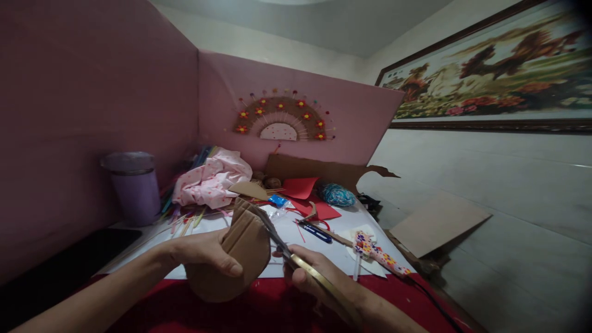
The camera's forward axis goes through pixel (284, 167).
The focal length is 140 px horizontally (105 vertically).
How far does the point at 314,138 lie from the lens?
2.002 ft

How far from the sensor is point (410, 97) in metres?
1.438

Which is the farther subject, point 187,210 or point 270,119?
point 270,119

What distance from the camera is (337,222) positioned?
18.72 inches

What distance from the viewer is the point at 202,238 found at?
225 millimetres

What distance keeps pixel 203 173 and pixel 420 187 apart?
168.6 centimetres

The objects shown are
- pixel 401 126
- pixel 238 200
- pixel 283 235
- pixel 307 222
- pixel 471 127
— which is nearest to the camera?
pixel 238 200

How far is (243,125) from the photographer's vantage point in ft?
1.850

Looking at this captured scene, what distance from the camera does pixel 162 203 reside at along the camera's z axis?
1.235 ft

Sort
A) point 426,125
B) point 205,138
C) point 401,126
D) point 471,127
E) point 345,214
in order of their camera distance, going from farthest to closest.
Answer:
point 401,126, point 426,125, point 471,127, point 205,138, point 345,214

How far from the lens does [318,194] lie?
651 millimetres

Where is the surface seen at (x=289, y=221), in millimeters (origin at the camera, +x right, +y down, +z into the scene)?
(16, 220, 442)

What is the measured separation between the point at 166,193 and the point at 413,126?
73.38 inches

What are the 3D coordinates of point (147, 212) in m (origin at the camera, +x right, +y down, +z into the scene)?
(-0.317, 0.138, 0.334)

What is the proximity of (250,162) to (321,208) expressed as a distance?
15.79 inches

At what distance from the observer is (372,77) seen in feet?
6.825

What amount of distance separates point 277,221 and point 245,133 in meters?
0.450

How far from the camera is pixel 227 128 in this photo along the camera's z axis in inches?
22.53

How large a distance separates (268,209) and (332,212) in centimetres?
23.7

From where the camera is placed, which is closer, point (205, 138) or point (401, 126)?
point (205, 138)

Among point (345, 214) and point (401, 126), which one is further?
point (401, 126)

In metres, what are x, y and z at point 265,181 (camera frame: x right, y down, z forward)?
(-0.084, 0.082, 0.646)

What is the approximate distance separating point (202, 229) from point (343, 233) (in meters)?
0.387
